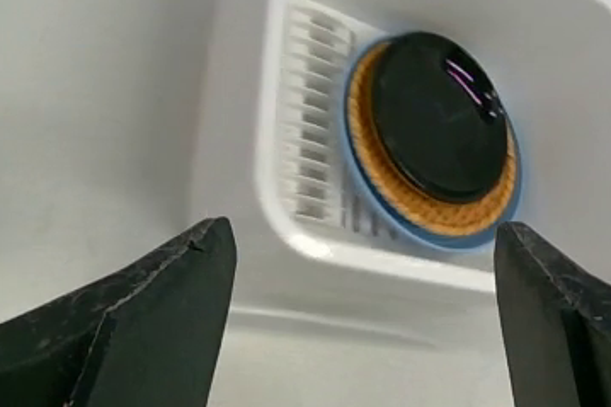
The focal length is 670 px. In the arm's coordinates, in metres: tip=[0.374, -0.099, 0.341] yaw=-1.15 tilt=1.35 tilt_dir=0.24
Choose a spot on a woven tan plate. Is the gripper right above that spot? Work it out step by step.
Woven tan plate: at (438, 217)
Where the gripper would land: (28, 361)
Error right in the picture ≈ 0.263 m
Error up in the picture ≈ 0.125 m
Picture right, in the arm's axes = (cos(yaw), sin(yaw)) = (cos(-1.15), sin(-1.15)) = (0.408, -0.913)
Picture up, in the arm's axes = (-sin(yaw), cos(yaw)) = (0.913, 0.408)
Move = error right · picture right + error up · picture up = 0.263 · (0.408, -0.913) + 0.125 · (0.913, 0.408) = (0.221, -0.189) m
Goal = tip + move = (0.374, -0.099) + (0.221, -0.189) = (0.595, -0.288) m
Length of the move = √(0.221² + (-0.189)²) = 0.291 m
Lined up (within 0.02 m)? 0.291 ≥ 0.02, so no
